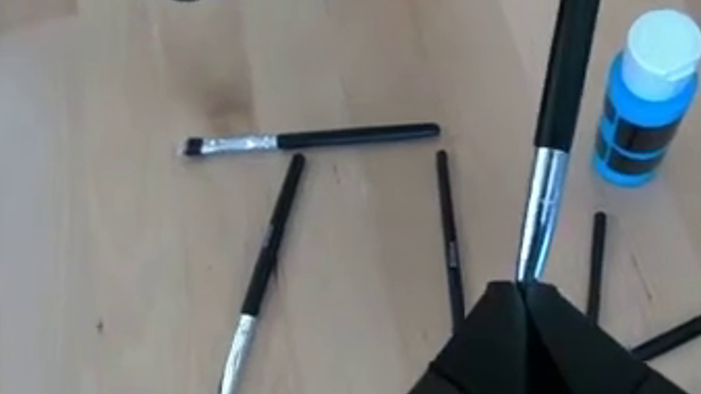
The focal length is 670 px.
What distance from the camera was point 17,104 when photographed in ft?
1.327

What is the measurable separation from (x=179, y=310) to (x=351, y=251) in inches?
3.39

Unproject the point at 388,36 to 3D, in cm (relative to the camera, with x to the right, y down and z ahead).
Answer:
(2.2, -8.7, 36.8)

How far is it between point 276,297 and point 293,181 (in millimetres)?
58

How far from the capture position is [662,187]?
0.995 feet

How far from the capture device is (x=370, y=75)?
1.186ft

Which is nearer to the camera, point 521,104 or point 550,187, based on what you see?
point 550,187

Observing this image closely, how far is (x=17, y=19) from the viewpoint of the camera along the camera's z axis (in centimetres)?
42.8

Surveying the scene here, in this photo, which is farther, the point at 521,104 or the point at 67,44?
the point at 67,44

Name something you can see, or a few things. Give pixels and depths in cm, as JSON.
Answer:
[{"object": "thin dark brush", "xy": [567, 59], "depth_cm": 10.2}, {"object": "small blue paint bottle", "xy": [650, 100], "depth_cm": 24.0}]

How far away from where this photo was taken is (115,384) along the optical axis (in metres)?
0.332

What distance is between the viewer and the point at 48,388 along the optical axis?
339mm

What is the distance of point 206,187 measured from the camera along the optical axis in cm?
35.9

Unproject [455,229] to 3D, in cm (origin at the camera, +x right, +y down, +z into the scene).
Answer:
(5.1, 1.5, 32.0)

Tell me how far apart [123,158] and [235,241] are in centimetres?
8.1

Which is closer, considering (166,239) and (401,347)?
(401,347)

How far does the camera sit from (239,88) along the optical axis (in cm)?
37.6

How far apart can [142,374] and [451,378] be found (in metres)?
0.286
